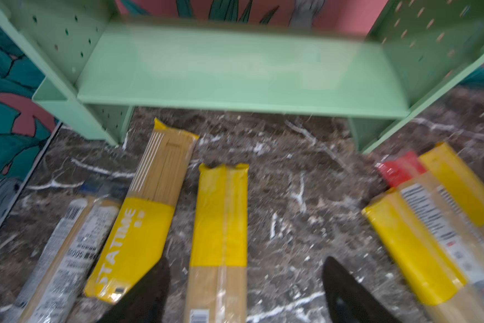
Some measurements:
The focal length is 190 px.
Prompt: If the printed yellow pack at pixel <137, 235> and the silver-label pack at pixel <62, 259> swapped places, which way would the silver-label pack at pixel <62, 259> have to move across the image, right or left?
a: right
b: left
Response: a

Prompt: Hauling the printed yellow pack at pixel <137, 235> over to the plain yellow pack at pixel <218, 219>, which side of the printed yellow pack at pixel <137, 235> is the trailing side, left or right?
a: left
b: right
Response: a

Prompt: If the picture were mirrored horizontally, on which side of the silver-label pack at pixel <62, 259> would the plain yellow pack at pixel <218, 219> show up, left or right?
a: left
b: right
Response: a

